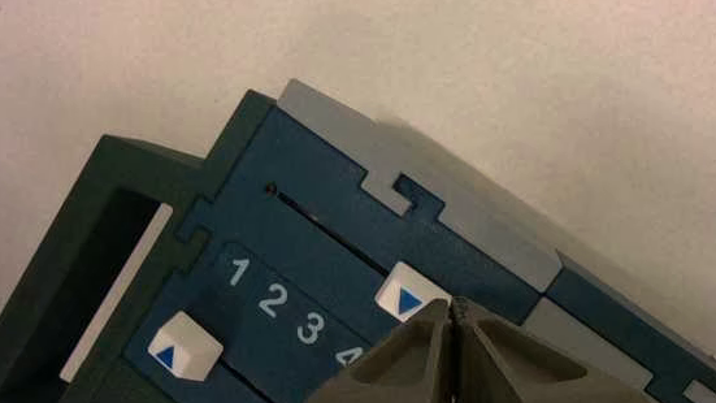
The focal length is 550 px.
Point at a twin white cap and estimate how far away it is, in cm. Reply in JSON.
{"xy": [186, 346], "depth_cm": 16.5}
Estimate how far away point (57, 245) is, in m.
0.188
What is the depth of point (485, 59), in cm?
24.3
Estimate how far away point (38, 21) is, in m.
0.289
